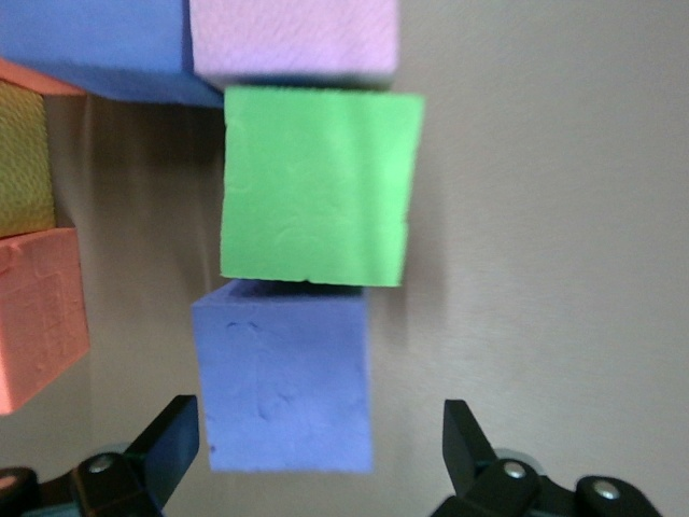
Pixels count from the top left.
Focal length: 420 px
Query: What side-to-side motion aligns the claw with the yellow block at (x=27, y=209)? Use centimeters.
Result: left by 12.3
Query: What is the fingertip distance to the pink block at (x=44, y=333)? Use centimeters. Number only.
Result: 11.9
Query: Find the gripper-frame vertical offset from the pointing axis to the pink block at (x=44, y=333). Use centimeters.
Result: up by 3.3
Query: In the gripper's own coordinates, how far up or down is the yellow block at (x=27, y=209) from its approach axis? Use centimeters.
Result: up by 8.4
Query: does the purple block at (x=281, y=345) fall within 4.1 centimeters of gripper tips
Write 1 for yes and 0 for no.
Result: 0
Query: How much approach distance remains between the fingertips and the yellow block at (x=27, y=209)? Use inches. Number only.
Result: 0.6
